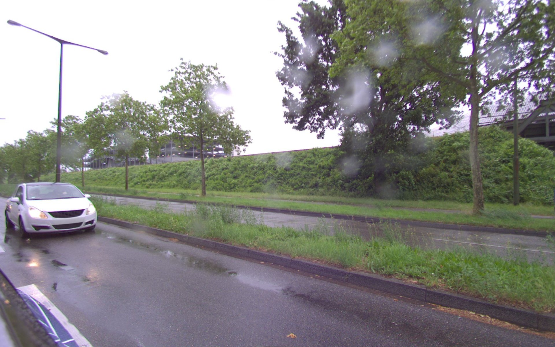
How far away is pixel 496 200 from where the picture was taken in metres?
18.8

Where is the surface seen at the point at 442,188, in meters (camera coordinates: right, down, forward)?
(12.96, 1.22, 22.05)

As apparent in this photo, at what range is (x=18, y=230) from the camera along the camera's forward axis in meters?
7.63

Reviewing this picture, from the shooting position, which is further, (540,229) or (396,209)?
(396,209)

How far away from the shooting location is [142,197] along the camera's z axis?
85.6 feet

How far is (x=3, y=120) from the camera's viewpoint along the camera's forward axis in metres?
41.3

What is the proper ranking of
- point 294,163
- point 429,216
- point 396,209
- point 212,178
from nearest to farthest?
point 429,216 < point 396,209 < point 294,163 < point 212,178

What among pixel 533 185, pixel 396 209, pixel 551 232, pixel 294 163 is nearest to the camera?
pixel 551 232

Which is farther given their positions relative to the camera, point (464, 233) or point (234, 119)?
point (234, 119)

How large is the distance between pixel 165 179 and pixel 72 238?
49.3 metres

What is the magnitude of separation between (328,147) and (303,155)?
3.45 m

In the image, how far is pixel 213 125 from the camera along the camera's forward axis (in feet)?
72.2

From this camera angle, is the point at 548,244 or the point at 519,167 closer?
the point at 548,244

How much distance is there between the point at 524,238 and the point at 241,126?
19703mm

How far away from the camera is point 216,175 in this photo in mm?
44271

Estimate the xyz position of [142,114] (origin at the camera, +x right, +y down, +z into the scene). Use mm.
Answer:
(-14470, -6286, 32055)

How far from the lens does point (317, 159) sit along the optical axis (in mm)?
35398

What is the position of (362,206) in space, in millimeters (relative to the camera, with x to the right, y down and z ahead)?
(4992, 1827, 16070)

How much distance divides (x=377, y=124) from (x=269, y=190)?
45.9 ft

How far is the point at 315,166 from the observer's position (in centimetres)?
3370

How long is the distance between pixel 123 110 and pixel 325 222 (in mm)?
29366

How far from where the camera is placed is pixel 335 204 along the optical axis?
1703 centimetres

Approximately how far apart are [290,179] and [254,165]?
26.5 ft
